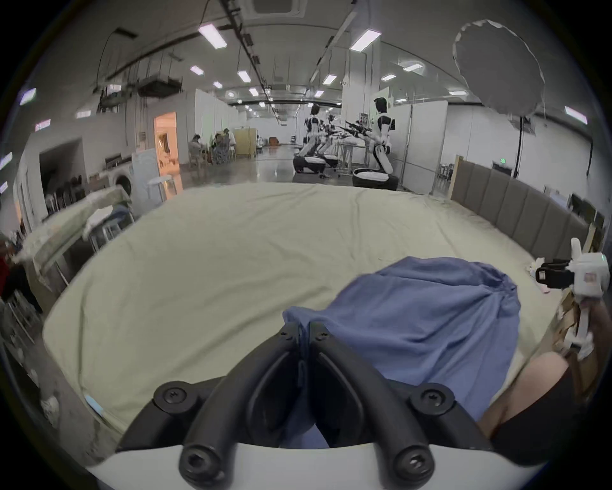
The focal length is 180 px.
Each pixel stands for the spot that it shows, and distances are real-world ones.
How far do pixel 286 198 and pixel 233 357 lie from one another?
68.6 centimetres

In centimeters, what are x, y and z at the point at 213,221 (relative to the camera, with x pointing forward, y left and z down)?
(56.4, 31.9, -8.2)

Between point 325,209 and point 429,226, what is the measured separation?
428 millimetres

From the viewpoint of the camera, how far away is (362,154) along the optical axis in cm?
479.6

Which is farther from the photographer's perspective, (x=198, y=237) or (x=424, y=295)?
(x=198, y=237)

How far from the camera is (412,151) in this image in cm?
278.7

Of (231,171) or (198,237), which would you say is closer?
(198,237)

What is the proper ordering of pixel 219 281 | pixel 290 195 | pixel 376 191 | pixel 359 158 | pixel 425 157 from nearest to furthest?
pixel 219 281, pixel 290 195, pixel 376 191, pixel 425 157, pixel 359 158

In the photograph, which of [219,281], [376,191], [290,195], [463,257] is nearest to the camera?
[219,281]

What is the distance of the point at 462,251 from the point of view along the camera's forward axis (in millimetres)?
468

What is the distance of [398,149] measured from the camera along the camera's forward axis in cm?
322.7

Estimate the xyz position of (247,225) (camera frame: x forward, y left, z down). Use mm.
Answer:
(541, 184, -65)

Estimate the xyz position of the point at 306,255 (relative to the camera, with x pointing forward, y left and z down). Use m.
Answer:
(0.417, 0.000, 0.022)

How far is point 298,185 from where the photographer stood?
3.287 ft

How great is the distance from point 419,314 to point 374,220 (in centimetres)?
44.1

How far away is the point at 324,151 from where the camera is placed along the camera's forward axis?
5.123 meters

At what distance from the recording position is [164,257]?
38.1 cm

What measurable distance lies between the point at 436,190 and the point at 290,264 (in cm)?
315.5

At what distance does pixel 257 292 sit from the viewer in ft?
1.028

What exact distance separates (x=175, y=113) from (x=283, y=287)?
26.363ft

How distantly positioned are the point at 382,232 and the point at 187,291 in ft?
1.794

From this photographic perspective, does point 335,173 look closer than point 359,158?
Yes

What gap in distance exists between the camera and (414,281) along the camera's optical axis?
27.5cm
